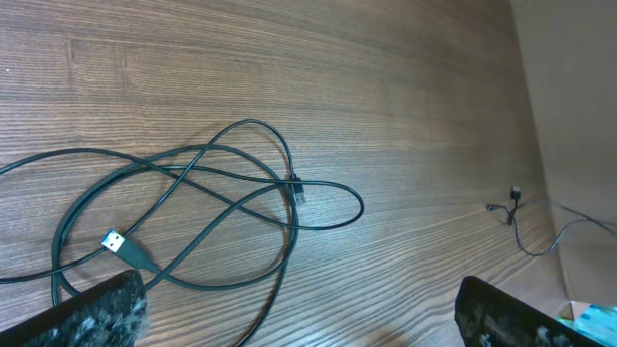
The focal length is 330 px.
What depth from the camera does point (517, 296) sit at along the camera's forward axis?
2.111 ft

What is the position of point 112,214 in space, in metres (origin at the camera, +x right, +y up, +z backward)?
(-0.154, -0.032, -0.252)

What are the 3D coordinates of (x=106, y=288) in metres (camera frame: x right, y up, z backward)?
(-0.049, -0.028, -0.077)

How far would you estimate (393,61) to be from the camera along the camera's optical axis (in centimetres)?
50.2

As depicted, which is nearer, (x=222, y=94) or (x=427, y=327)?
(x=222, y=94)

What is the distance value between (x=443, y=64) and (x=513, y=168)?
0.999 ft

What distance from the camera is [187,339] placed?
27.2 cm

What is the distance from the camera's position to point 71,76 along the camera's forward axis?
0.814 feet

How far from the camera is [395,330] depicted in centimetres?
42.4

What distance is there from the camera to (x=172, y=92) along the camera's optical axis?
0.963 feet

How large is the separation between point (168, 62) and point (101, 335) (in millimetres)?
271

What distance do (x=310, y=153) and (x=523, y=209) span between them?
58.7 centimetres

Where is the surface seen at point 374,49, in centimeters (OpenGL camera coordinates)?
(9.6, 18.1, -47.7)

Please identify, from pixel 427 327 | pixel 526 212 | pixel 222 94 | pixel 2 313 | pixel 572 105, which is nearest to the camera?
pixel 2 313

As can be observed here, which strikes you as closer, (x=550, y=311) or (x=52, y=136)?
(x=52, y=136)

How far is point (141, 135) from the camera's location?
0.895 ft

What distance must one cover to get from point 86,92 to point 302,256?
25.0 cm

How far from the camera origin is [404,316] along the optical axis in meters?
0.44

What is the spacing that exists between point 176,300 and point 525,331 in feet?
0.88

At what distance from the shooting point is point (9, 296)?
8.30 inches

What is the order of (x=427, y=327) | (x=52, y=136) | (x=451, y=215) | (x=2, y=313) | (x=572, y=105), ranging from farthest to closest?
(x=572, y=105), (x=451, y=215), (x=427, y=327), (x=52, y=136), (x=2, y=313)

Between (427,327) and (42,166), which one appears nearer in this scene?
(42,166)

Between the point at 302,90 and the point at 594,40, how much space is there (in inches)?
30.27
